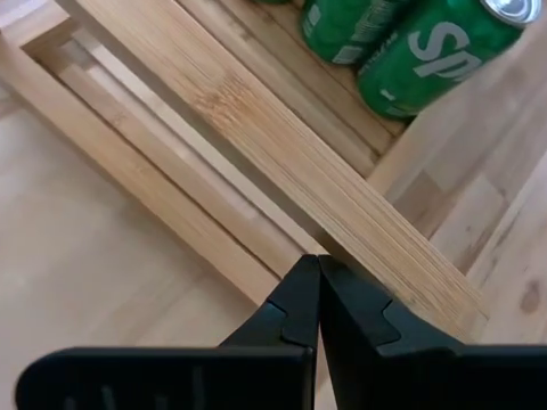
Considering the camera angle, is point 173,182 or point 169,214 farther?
point 173,182

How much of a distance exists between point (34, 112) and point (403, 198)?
0.870ft

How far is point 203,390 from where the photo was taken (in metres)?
0.036

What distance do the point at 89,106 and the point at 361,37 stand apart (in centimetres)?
19.3

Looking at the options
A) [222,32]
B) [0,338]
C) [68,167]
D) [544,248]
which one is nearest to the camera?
[0,338]

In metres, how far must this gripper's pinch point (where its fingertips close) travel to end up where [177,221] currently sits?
0.130

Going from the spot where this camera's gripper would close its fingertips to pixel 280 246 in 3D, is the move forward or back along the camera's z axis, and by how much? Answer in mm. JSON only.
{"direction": "forward", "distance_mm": 146}

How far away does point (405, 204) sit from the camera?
30.1 cm

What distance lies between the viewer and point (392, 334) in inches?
2.36

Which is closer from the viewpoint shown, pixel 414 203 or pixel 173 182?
pixel 173 182

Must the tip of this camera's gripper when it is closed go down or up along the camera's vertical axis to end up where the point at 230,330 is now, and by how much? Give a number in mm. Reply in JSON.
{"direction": "down", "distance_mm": 60}

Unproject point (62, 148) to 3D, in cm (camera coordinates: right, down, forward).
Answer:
(-13.0, -3.5, 23.0)

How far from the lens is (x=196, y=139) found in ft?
0.838

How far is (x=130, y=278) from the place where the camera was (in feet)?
0.738

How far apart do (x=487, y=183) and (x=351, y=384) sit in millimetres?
327

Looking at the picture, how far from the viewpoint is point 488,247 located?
317 millimetres

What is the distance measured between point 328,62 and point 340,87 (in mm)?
22

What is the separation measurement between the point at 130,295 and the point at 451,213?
261 millimetres

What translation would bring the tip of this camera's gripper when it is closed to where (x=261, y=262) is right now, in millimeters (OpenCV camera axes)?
(-22, 18, 137)

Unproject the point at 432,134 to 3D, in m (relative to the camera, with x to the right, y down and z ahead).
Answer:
(0.145, -0.064, 0.330)

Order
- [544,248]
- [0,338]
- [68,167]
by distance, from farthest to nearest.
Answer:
[544,248] > [68,167] > [0,338]

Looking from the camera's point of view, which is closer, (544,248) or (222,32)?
(222,32)

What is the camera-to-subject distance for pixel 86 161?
0.222 m

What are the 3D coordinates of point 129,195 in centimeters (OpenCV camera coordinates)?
(-8.4, -0.6, 21.8)

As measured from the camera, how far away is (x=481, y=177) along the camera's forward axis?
1.102ft

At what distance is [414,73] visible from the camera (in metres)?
0.248

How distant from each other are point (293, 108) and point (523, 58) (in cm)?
30.3
